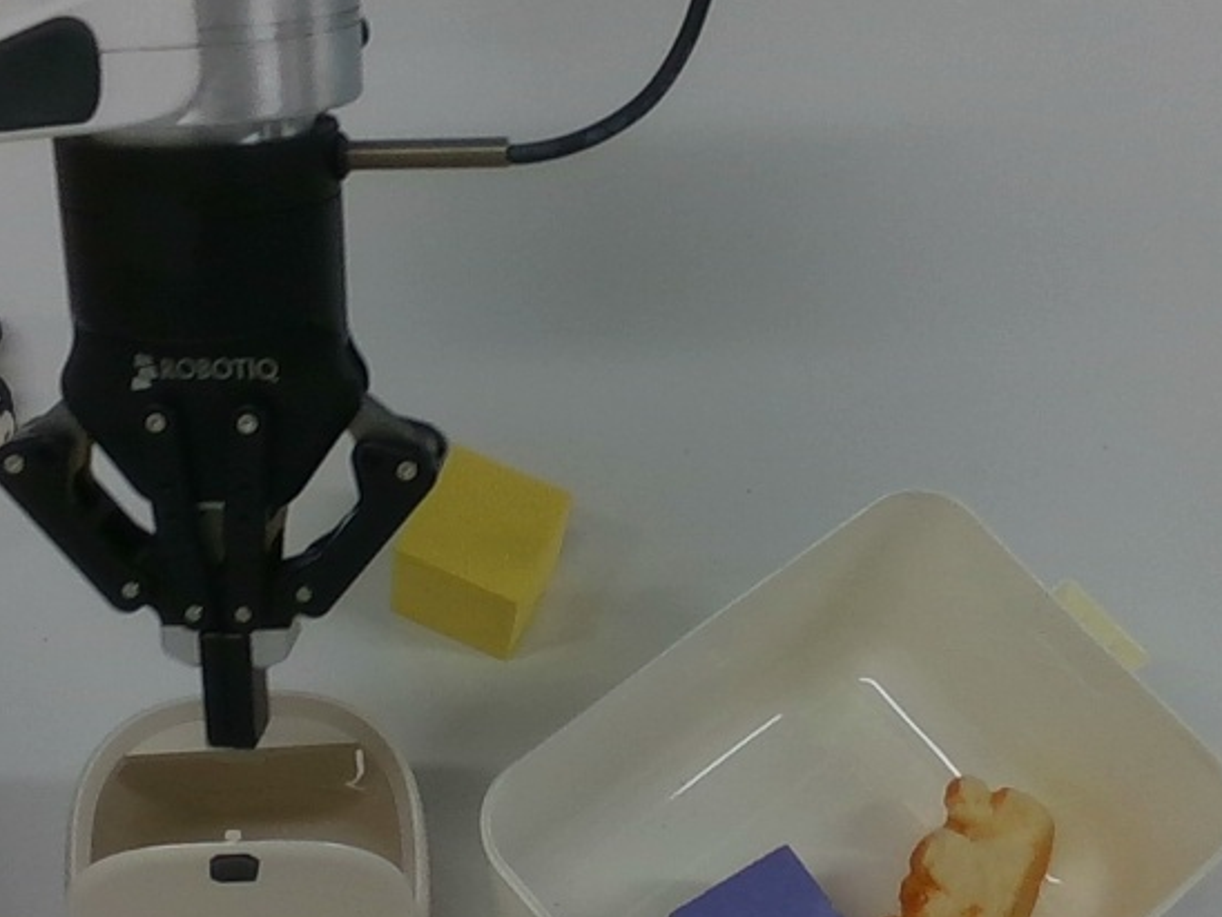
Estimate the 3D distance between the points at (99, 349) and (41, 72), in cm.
9.6
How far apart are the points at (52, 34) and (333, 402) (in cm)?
12.4
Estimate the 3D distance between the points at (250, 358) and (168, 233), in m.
0.048
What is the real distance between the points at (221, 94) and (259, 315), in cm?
5.7
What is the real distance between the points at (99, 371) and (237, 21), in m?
0.110
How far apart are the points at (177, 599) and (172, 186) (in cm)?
12.3
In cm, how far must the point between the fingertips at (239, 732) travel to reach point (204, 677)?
2.3
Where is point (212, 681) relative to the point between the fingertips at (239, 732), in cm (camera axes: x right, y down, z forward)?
-0.6, -1.6, -1.8
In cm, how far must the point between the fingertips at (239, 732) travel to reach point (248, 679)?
2.4
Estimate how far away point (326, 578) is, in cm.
54.9
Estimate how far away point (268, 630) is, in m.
0.564
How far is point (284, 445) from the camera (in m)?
0.537
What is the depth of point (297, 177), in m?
0.499
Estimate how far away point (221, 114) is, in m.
0.489
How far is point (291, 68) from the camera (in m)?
0.481
